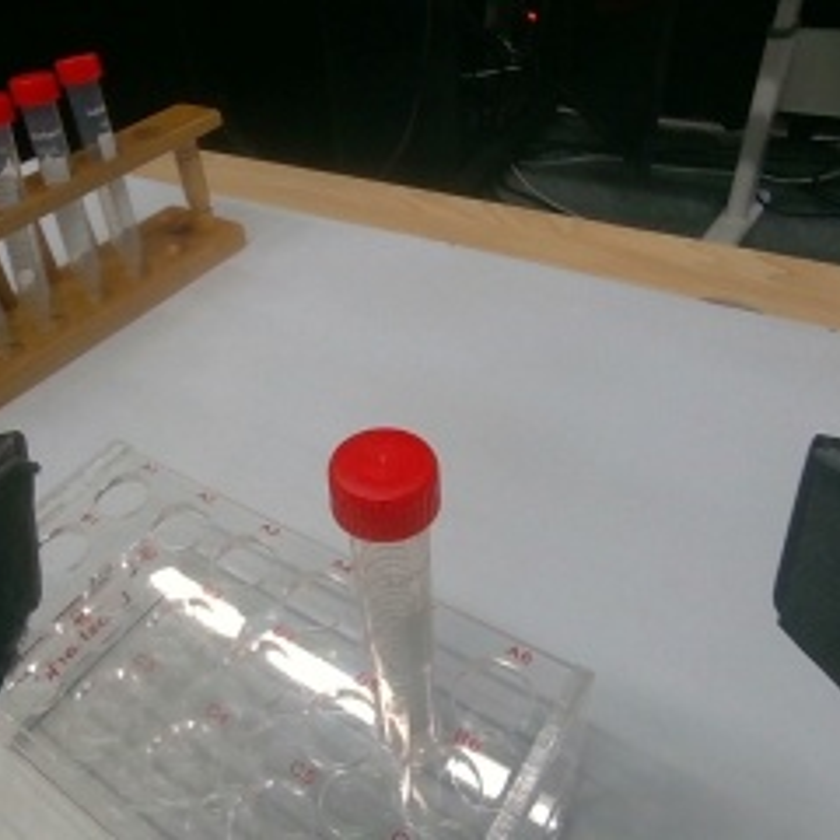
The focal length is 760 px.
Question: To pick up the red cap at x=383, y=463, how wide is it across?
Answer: 0.8 in

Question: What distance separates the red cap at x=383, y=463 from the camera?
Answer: 5.6 in

